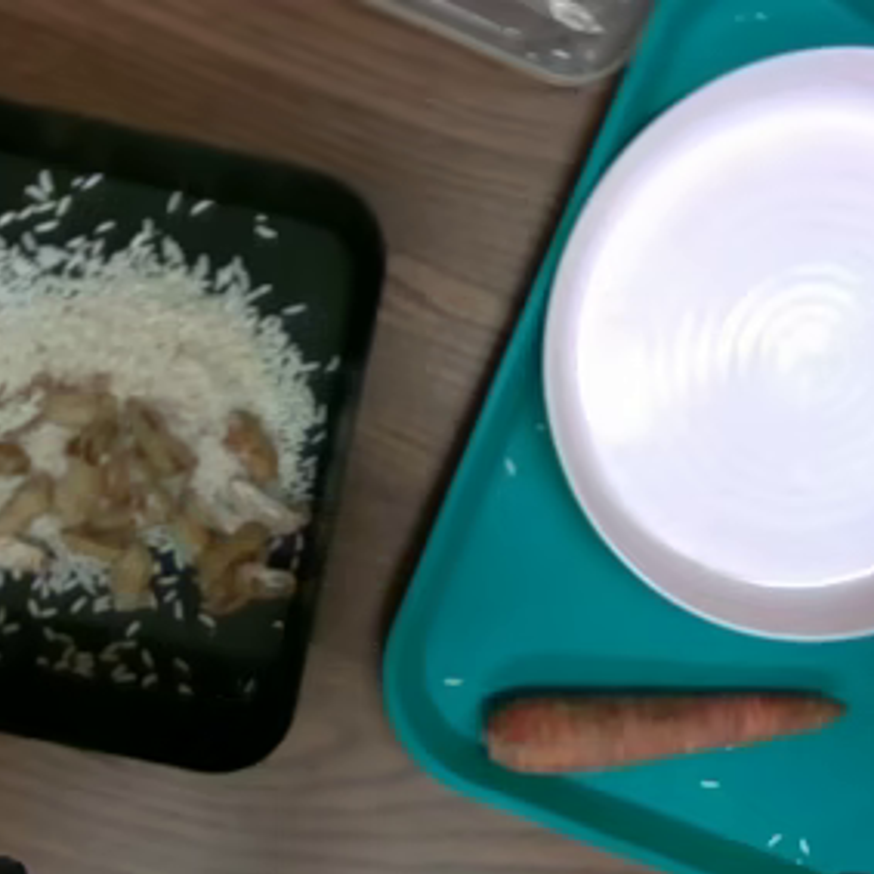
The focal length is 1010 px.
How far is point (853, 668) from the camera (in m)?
0.36
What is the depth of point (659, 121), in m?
0.31
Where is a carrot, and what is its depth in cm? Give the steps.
Pixel: (554, 730)
Edge pixels: (486, 734), (813, 729)
Apparent span = √((813 - 486)² + (734 - 729)²) = 327 px
Real span ≈ 11.7 cm
Depth = focal length · real span / apparent span = 1010 · 11.7 / 327 = 36.1 cm
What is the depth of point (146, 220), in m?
0.32
